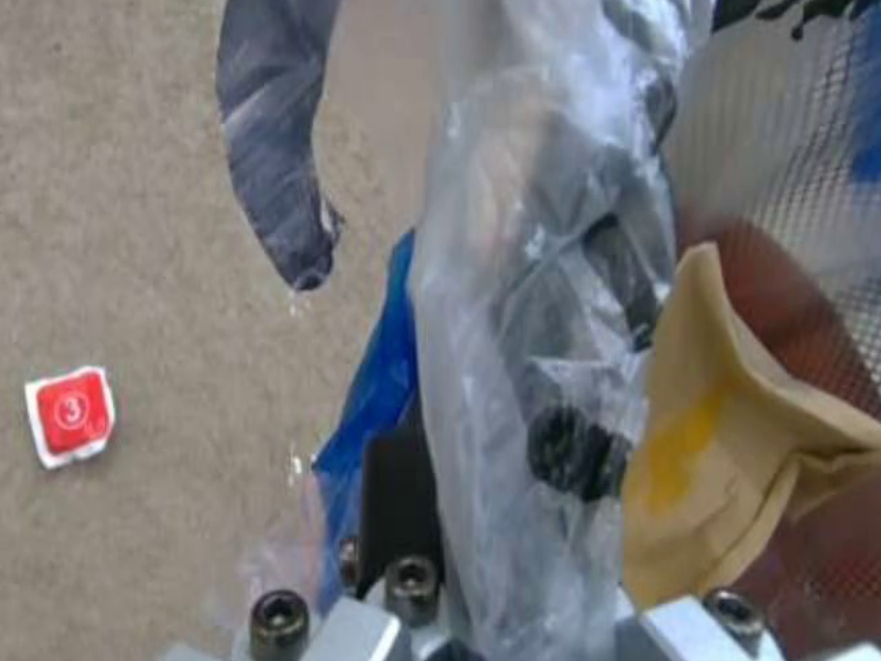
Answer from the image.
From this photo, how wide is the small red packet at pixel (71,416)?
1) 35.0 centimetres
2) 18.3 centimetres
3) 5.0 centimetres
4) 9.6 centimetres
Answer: 3
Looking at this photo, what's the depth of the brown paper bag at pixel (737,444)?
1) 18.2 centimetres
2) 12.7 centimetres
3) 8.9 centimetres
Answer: 1
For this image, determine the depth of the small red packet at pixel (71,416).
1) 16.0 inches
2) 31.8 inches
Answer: 1
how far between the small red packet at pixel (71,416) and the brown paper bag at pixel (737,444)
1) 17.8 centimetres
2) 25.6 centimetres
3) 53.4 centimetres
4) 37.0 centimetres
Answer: 4
